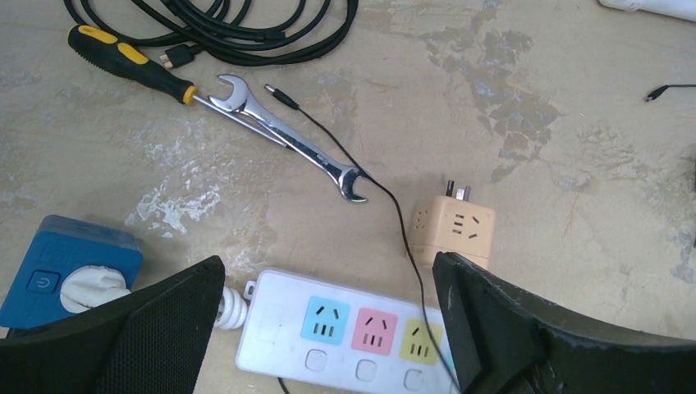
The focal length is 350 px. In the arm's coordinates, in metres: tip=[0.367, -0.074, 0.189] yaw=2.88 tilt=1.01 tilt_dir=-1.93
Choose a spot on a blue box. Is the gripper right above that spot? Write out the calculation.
Blue box: pixel (70, 267)
Spot straight below the gripper: (310, 257)
Error right in the image ≈ -0.152 m
Error up in the image ≈ -0.008 m
Image right, in the arm's axes = (cos(yaw), sin(yaw)) = (cos(2.88), sin(2.88)) = (-0.966, 0.259)
Image up, in the arm's axes = (-sin(yaw), cos(yaw)) = (-0.259, -0.966)
Move = error right × image right + error up × image up = -0.152 × (-0.966, 0.259) + (-0.008) × (-0.259, -0.966) = (0.149, -0.032) m
Target = tip + move = (0.367, -0.074) + (0.149, -0.032) = (0.516, -0.106) m
Distance to move = √(0.149² + (-0.032)²) = 0.152 m
Lined up (within 0.02 m)? 0.152 ≥ 0.02, so no
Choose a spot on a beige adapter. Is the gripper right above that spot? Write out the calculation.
Beige adapter: pixel (455, 226)
Spot straight below the gripper: (310, 257)
Error right in the image ≈ 0.112 m
Error up in the image ≈ 0.026 m
Image right, in the arm's axes = (cos(yaw), sin(yaw)) = (cos(2.88), sin(2.88)) = (-0.966, 0.259)
Image up, in the arm's axes = (-sin(yaw), cos(yaw)) = (-0.259, -0.966)
Move = error right × image right + error up × image up = 0.112 × (-0.966, 0.259) + 0.026 × (-0.259, -0.966) = (-0.115, 0.004) m
Target = tip + move = (0.367, -0.074) + (-0.115, 0.004) = (0.252, -0.070) m
Distance to move = √((-0.115)² + 0.004²) = 0.115 m
Lined up (within 0.02 m)? 0.115 ≥ 0.02, so no
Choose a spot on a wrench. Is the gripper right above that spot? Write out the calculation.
Wrench: pixel (287, 135)
Spot straight below the gripper: (310, 257)
Error right in the image ≈ -0.025 m
Error up in the image ≈ 0.109 m
Image right, in the arm's axes = (cos(yaw), sin(yaw)) = (cos(2.88), sin(2.88)) = (-0.966, 0.259)
Image up, in the arm's axes = (-sin(yaw), cos(yaw)) = (-0.259, -0.966)
Move = error right × image right + error up × image up = -0.025 × (-0.966, 0.259) + 0.109 × (-0.259, -0.966) = (-0.004, -0.112) m
Target = tip + move = (0.367, -0.074) + (-0.004, -0.112) = (0.363, -0.186) m
Distance to move = √((-0.004)² + (-0.112)²) = 0.112 m
Lined up (within 0.02 m)? 0.112 ≥ 0.02, so no
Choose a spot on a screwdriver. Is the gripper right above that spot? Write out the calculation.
Screwdriver: pixel (124, 59)
Spot straight below the gripper: (310, 257)
Error right in the image ≈ -0.157 m
Error up in the image ≈ 0.156 m
Image right, in the arm's axes = (cos(yaw), sin(yaw)) = (cos(2.88), sin(2.88)) = (-0.966, 0.259)
Image up, in the arm's axes = (-sin(yaw), cos(yaw)) = (-0.259, -0.966)
Move = error right × image right + error up × image up = -0.157 × (-0.966, 0.259) + 0.156 × (-0.259, -0.966) = (0.111, -0.191) m
Target = tip + move = (0.367, -0.074) + (0.111, -0.191) = (0.478, -0.265) m
Distance to move = √(0.111² + (-0.191)²) = 0.221 m
Lined up (within 0.02 m)? 0.221 ≥ 0.02, so no
